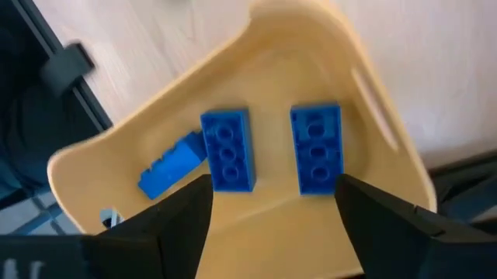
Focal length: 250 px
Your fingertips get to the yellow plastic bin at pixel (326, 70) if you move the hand forty-one millimetres right, forty-one millimetres up and eighty millimetres forward.
